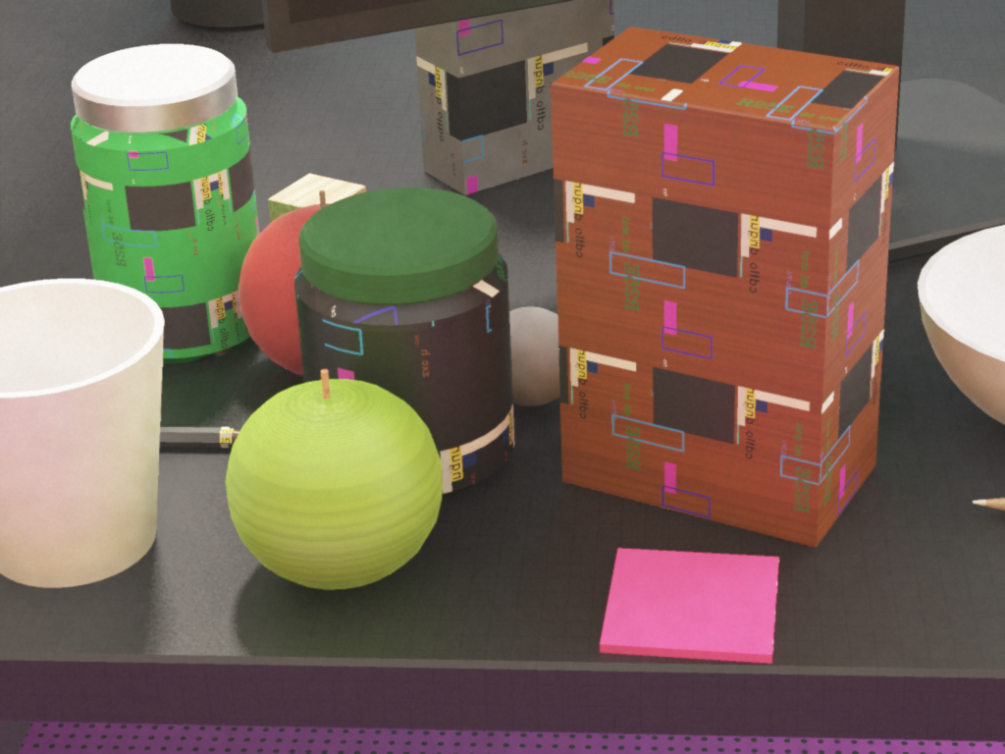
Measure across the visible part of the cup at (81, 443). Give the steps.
Physical size ~ 11.1 cm
Edges: (81, 280), (81, 584)
Size in the image = 584 - 280 = 304 px
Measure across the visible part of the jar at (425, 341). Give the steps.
Physical size ~ 7.7 cm
Edges: (301, 347), (510, 338)
Size in the image = sqrt((510 - 301)**2 + (347 - 338)**2) = 209 px
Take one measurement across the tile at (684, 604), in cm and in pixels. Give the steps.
Physical size ~ 5.6 cm
Edges: (608, 599), (774, 610)
Size in the image = sqrt((774 - 608)**2 + (610 - 599)**2) = 166 px
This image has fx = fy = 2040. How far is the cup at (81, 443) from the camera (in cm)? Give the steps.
Depth = focal length * physical size / size in the image = 2040 * 11.1 / 304 = 74.5 cm
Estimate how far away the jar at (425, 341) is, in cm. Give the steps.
Depth = focal length * physical size / size in the image = 2040 * 7.7 / 209 = 75.2 cm
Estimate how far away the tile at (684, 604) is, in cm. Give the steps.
Depth = focal length * physical size / size in the image = 2040 * 5.6 / 166 = 68.8 cm
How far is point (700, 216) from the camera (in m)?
0.689
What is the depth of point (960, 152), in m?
1.004
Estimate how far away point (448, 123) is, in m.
0.998
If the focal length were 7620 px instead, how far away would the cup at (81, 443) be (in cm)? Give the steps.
Depth = focal length * physical size / size in the image = 7620 * 11.1 / 304 = 278.2 cm
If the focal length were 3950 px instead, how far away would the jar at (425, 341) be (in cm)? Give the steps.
Depth = focal length * physical size / size in the image = 3950 * 7.7 / 209 = 145.5 cm
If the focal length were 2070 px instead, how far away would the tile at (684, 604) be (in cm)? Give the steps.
Depth = focal length * physical size / size in the image = 2070 * 5.6 / 166 = 69.8 cm
